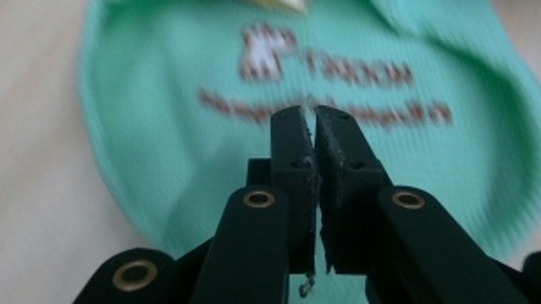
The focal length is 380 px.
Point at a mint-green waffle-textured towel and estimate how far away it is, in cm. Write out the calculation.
Pixel: (396, 53)
Opposite edges: (81, 79), (534, 79)
Size in pixels = 534 - 81 = 453 px
Physical size ~ 17.0 cm
Depth = focal length * physical size / size in pixels = 380 * 17.0 / 453 = 14.3 cm
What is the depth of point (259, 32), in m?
0.151
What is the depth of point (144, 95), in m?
0.139
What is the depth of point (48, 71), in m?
0.140
